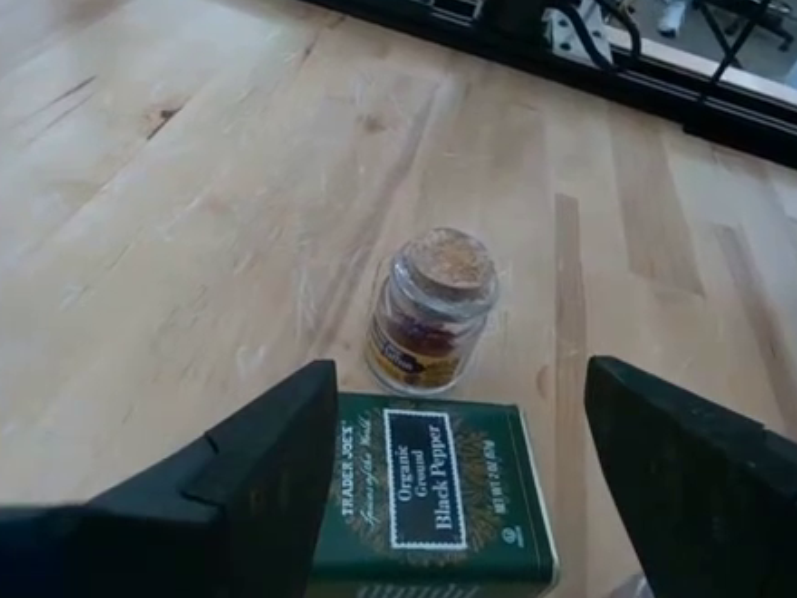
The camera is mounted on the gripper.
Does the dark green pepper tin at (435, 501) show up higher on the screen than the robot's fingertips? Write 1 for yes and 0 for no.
0.
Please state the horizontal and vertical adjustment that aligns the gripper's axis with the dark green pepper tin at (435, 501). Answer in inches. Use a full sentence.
The alignment correction needed for the dark green pepper tin at (435, 501) in the end effector's frame is 0.1 in to the left and 2.3 in down.
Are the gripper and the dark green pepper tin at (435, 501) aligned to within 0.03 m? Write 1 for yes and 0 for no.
0
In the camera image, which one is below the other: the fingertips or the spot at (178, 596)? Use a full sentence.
The spot at (178, 596) appears below the fingertips in the camera image.
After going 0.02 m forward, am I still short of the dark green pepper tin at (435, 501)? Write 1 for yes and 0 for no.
1
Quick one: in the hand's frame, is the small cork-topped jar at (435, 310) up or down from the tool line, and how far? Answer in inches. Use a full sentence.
In the tool frame, the vertical correction needed to align with the small cork-topped jar at (435, 310) is 0.8 in down.
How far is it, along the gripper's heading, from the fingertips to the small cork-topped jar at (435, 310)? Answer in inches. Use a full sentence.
Along the tool axis, the small cork-topped jar at (435, 310) sits beyond the tool tip by 3.4 in.
